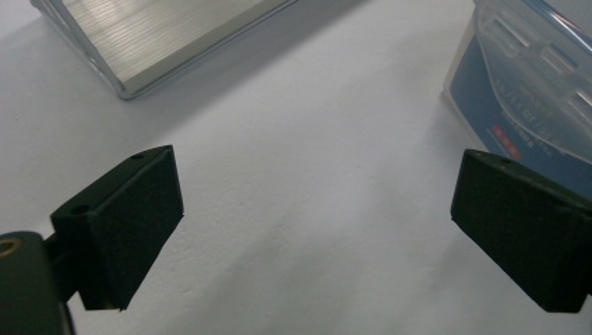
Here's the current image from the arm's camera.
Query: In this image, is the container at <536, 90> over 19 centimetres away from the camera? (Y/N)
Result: N
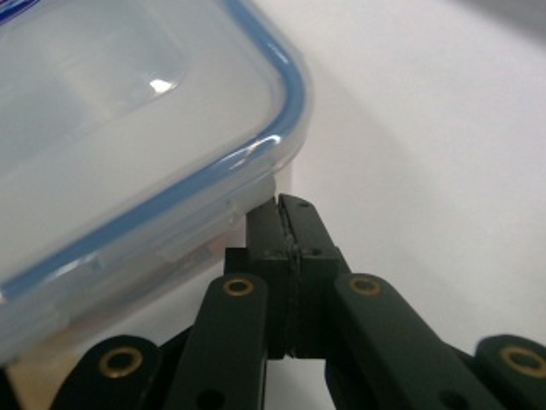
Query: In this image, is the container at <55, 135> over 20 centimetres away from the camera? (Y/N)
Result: N
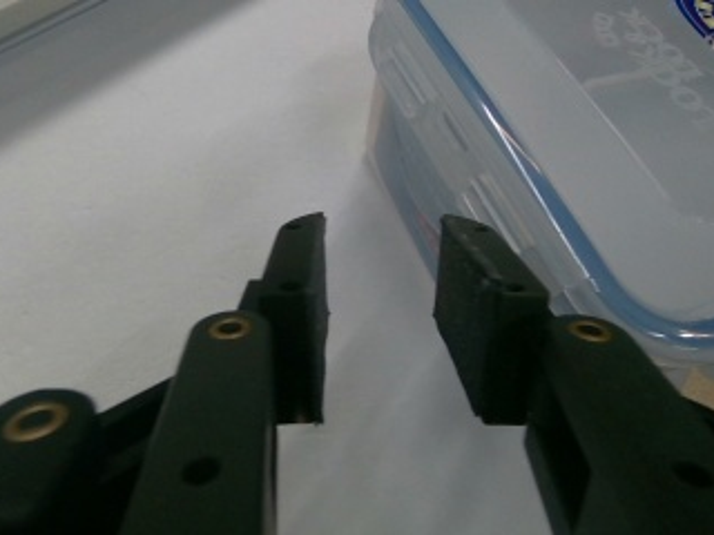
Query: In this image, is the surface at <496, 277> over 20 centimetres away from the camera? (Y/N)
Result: N
